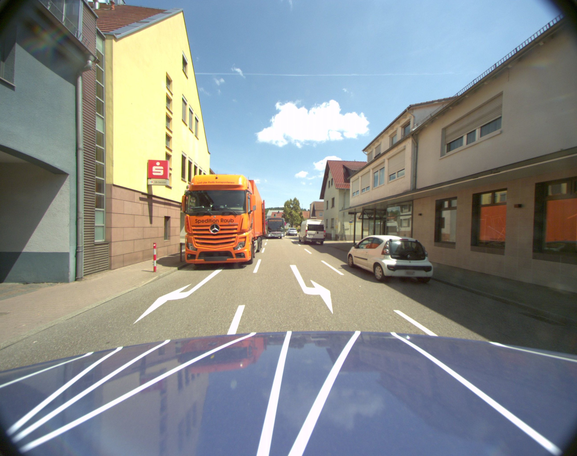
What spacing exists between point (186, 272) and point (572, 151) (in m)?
12.0

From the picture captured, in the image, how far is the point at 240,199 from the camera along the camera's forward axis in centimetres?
944

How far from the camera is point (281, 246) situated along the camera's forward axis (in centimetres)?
1802

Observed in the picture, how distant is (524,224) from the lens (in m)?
6.01

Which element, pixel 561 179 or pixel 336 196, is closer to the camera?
pixel 561 179

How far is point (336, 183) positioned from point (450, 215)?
17164 mm

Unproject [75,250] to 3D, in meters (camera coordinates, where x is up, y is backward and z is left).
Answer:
(-0.54, -5.54, 5.87)

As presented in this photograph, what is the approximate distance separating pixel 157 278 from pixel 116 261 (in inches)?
75.1

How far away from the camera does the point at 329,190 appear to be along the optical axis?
3123cm

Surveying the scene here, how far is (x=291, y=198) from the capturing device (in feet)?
220

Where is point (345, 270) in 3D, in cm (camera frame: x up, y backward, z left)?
(-170, -847, -234)

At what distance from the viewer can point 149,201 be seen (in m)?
9.16

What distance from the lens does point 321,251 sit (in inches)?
631

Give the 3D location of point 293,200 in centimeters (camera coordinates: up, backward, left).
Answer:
(994, -6704, -128)

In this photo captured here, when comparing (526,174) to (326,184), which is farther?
(326,184)

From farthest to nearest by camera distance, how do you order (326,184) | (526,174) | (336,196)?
1. (326,184)
2. (336,196)
3. (526,174)

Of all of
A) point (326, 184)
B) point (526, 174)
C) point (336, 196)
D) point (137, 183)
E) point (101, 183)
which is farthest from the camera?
point (326, 184)

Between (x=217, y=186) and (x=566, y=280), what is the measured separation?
415 inches

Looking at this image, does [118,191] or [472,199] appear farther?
[472,199]

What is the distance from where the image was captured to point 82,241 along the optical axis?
19.6 ft

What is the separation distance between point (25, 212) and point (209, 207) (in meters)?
4.93

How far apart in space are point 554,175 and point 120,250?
13.4 metres

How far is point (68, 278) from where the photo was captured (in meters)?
5.47
